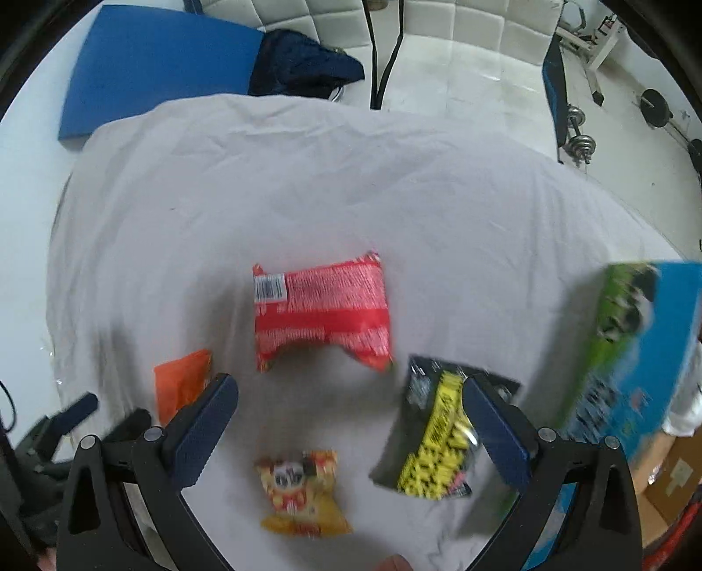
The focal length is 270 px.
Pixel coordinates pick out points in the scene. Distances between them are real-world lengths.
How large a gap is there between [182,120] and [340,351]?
0.297 metres

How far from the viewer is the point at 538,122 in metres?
0.412

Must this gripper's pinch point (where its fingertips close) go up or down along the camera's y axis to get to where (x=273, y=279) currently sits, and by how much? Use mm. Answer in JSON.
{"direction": "up", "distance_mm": 50}

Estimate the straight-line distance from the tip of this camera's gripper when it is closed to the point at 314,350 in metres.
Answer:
0.074

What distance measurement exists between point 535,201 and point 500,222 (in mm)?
38

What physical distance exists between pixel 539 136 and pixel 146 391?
0.837 meters

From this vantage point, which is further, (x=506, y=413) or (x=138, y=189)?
(x=138, y=189)

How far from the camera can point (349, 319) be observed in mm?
170

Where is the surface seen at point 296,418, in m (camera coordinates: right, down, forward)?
(-0.043, 0.099, 0.204)

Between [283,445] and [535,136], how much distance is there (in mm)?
716

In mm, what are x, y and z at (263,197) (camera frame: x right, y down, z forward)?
(-69, -81, 200)

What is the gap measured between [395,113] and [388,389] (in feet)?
0.709

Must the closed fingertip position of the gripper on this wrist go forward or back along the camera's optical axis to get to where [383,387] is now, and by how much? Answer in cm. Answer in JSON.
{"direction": "forward", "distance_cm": 6.2}

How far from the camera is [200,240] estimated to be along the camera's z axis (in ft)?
0.694

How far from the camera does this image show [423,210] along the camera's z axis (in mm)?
179

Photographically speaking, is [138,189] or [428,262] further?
[138,189]

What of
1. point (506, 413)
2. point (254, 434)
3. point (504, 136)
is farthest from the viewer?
point (254, 434)

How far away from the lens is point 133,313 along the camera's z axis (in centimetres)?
23.0

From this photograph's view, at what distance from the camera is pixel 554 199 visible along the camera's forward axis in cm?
15.8

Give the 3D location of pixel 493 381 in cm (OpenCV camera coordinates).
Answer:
(10.4, 6.0, 16.9)

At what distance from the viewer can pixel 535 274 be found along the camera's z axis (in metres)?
0.166

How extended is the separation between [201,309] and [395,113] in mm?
233

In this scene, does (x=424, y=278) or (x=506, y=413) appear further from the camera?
(x=424, y=278)

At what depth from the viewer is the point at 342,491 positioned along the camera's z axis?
20.0 centimetres

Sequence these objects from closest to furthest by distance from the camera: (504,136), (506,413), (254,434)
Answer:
(506,413)
(504,136)
(254,434)

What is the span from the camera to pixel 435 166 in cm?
17.5

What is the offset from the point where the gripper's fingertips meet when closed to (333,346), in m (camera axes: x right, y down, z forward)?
(-0.012, -0.001, 0.067)
